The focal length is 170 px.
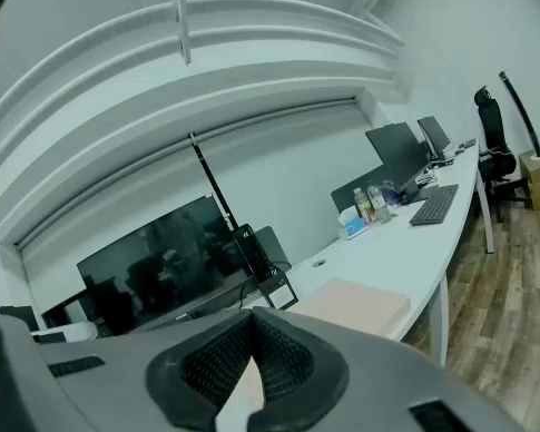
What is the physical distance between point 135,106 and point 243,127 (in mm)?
732

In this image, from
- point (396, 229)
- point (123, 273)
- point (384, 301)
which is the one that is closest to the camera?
point (384, 301)

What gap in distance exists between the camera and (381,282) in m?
0.382

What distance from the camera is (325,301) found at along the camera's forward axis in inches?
14.52

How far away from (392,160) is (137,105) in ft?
4.657

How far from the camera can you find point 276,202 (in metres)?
1.110

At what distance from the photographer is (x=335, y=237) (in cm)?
118.4

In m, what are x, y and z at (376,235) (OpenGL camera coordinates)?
(0.472, -0.081, -0.681)

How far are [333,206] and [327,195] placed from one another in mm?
92

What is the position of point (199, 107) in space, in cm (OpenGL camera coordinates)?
(-40.9, 66.3, -87.0)

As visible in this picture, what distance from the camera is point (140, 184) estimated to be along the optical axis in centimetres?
88.8

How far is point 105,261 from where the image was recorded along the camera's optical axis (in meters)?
0.430

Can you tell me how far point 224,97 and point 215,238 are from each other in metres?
0.918

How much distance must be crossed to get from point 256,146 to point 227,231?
0.789m

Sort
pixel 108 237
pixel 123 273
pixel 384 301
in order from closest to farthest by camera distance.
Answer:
pixel 384 301 < pixel 123 273 < pixel 108 237

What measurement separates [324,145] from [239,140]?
692 millimetres

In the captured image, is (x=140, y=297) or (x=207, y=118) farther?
(x=207, y=118)

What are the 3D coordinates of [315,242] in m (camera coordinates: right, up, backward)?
(0.315, -0.178, -1.136)

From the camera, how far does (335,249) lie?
30.82 inches

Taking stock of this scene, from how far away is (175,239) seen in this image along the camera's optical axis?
523 mm

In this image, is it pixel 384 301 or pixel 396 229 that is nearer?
pixel 384 301

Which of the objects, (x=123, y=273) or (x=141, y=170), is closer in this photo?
(x=123, y=273)

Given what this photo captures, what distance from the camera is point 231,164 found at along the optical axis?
107.5 cm
